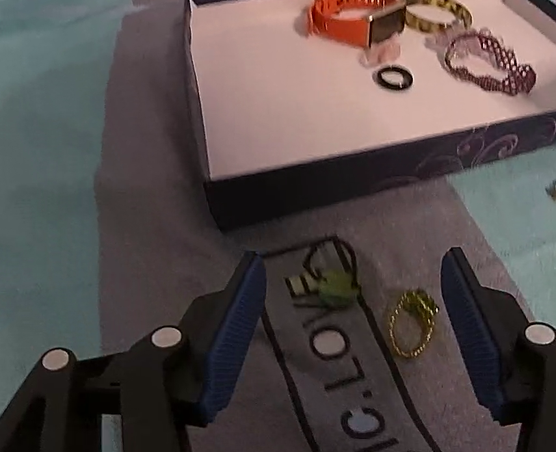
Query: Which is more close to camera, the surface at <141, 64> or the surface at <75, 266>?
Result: The surface at <75, 266>
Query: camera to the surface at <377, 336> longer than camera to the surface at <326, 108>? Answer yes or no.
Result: No
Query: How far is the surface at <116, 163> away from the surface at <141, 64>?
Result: 3.5 in
